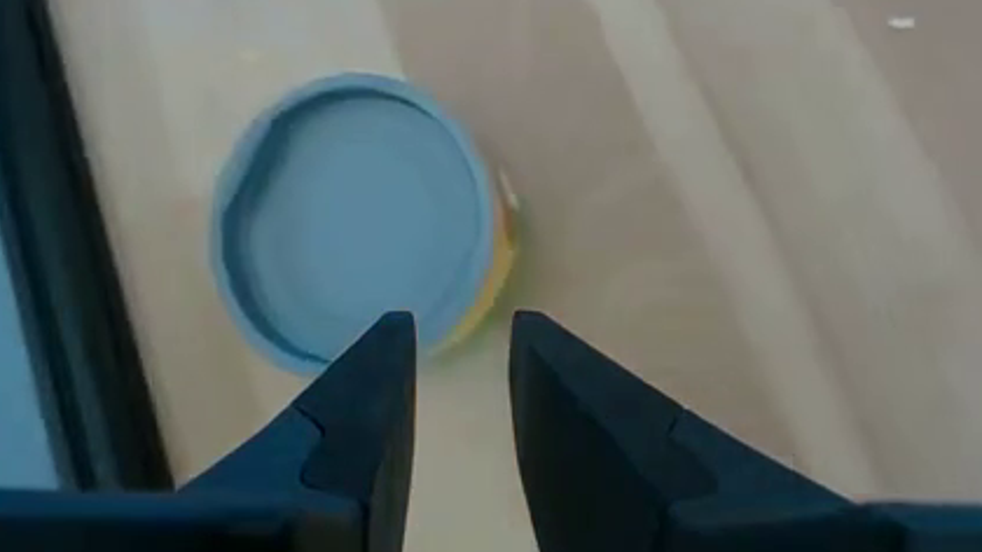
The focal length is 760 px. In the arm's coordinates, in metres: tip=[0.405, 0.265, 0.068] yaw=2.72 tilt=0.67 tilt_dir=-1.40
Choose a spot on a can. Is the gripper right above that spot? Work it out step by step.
Can: pixel (354, 216)
Going straight down, the gripper lands at: (559, 349)
Offset right in the image ≈ -0.036 m
Offset up in the image ≈ 0.029 m
Image right, in the arm's axes = (cos(yaw), sin(yaw)) = (cos(2.72), sin(2.72)) = (-0.912, 0.409)
Image up, in the arm's axes = (-sin(yaw), cos(yaw)) = (-0.409, -0.912)
Move = offset right × image right + offset up × image up = -0.036 × (-0.912, 0.409) + 0.029 × (-0.409, -0.912) = (0.021, -0.041) m
Goal = tip + move = (0.405, 0.265) + (0.021, -0.041) = (0.426, 0.224) m
Length of the move = √(0.021² + (-0.041)²) = 0.046 m
Lined up (within 0.02 m)? 0.046 ≥ 0.02, so no
